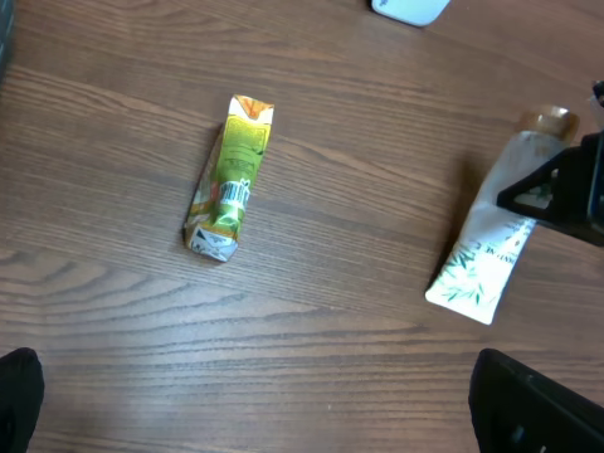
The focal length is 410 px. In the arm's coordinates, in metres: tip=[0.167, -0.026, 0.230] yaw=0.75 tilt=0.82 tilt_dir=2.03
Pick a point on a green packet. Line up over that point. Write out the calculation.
Green packet: pixel (213, 227)
Going straight down, the gripper lands at: (156, 365)
Gap right in the image ≈ 0.030 m
Gap up in the image ≈ 0.100 m
Image right, in the arm's axes = (cos(yaw), sin(yaw)) = (cos(0.75), sin(0.75)) = (0.732, 0.682)
Image up, in the arm's axes = (-sin(yaw), cos(yaw)) = (-0.682, 0.732)
Move = gap right * image right + gap up * image up = 0.030 * (0.732, 0.682) + 0.100 * (-0.682, 0.732) = (-0.046, 0.094) m
Goal = tip + move = (0.167, -0.026) + (-0.046, 0.094) = (0.121, 0.068) m
Length of the move = sqrt((-0.046)^2 + 0.094^2) = 0.105 m
Already lined up (within 0.02 m)? 0.105 >= 0.02, so no
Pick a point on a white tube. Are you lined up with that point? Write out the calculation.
White tube: pixel (467, 287)
Going straight down, the gripper lands at: (156, 365)
Gap right in the image ≈ 0.288 m
Gap up in the image ≈ 0.073 m
Image right, in the arm's axes = (cos(yaw), sin(yaw)) = (cos(0.75), sin(0.75)) = (0.732, 0.682)
Image up, in the arm's axes = (-sin(yaw), cos(yaw)) = (-0.682, 0.732)
Move = gap right * image right + gap up * image up = 0.288 * (0.732, 0.682) + 0.073 * (-0.682, 0.732) = (0.161, 0.250) m
Goal = tip + move = (0.167, -0.026) + (0.161, 0.250) = (0.328, 0.224) m
Length of the move = sqrt(0.161^2 + 0.250^2) = 0.297 m
Lined up (within 0.02 m)? 0.297 >= 0.02, so no
